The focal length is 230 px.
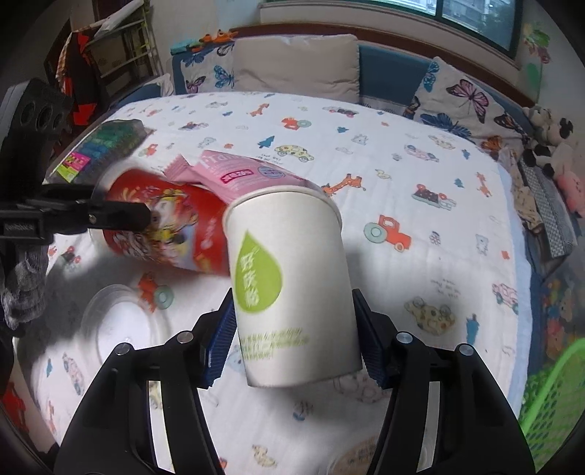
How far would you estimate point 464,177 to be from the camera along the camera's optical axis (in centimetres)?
24.1

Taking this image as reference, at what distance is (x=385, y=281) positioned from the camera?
167mm

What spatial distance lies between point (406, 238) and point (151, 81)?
190.3 cm

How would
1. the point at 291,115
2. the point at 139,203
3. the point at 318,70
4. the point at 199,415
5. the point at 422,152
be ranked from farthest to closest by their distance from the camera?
1. the point at 318,70
2. the point at 291,115
3. the point at 422,152
4. the point at 139,203
5. the point at 199,415

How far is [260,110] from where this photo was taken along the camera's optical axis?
0.340 m

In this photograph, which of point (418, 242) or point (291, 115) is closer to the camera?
point (418, 242)

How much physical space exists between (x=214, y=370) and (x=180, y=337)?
0.058 ft

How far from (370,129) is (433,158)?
10.4 centimetres

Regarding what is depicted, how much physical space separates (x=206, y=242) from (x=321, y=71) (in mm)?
957

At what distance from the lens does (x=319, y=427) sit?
0.109 metres

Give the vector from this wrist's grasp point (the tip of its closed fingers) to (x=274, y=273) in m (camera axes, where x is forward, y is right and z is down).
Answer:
(-0.047, -0.008, -0.022)

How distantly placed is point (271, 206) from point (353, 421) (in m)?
0.147

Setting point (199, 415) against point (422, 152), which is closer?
point (199, 415)

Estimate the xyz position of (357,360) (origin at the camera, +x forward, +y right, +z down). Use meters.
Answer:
(0.080, 0.026, 0.051)

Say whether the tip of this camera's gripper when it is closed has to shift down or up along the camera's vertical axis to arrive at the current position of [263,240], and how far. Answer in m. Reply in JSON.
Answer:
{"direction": "up", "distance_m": 0.035}

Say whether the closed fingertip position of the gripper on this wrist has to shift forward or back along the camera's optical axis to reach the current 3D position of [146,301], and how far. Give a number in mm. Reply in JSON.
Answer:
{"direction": "forward", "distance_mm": 31}

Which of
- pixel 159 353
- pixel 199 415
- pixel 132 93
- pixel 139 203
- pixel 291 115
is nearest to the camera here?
pixel 199 415

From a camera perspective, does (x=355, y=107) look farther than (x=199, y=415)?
Yes

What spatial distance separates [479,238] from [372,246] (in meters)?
0.136

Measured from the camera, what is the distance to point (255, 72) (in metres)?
0.837

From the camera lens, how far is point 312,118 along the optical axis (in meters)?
0.314

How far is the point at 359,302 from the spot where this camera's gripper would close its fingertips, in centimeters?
4.2

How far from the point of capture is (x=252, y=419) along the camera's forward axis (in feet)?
0.370

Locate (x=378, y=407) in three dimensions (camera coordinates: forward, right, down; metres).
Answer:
(0.114, 0.058, 0.118)

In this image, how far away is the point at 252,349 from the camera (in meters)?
0.075

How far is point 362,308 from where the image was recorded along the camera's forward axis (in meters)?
0.095

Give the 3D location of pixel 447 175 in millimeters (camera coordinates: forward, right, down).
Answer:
(241, 203, -80)
